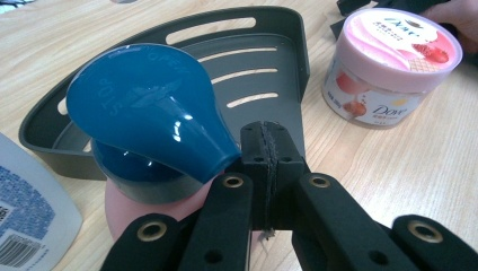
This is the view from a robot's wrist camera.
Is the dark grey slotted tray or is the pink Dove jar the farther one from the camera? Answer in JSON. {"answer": "dark grey slotted tray"}
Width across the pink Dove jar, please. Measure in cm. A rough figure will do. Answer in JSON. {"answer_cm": 8}
